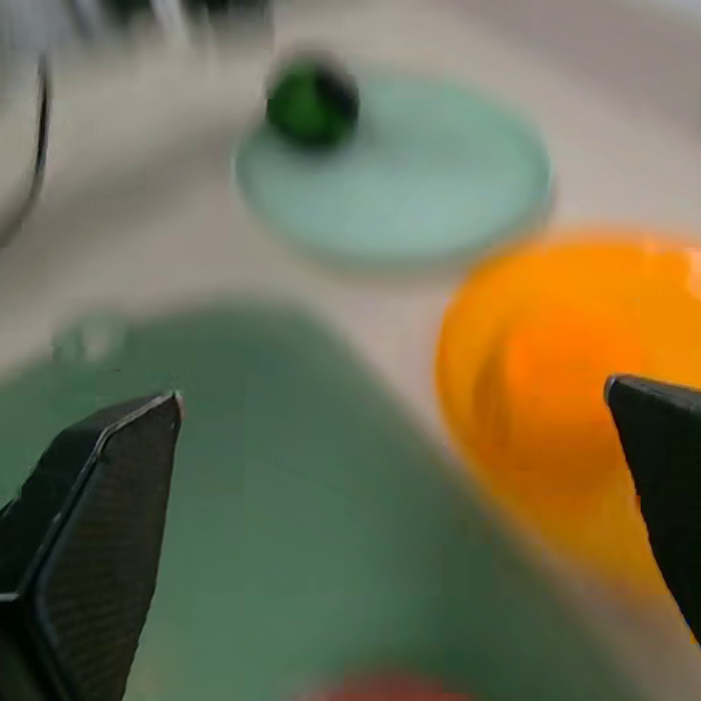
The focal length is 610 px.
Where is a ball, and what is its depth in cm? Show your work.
Position in the image: (311, 102)
Edges: (312, 56), (312, 150)
Span in pixels = 150 - 56 = 94 px
Physical span ≈ 6.2 cm
Distance from the camera = focal length × physical span / span in pixels = 610 × 6.2 / 94 = 40.2 cm
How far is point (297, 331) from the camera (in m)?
0.310
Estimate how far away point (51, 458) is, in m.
0.071
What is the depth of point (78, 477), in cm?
6.7
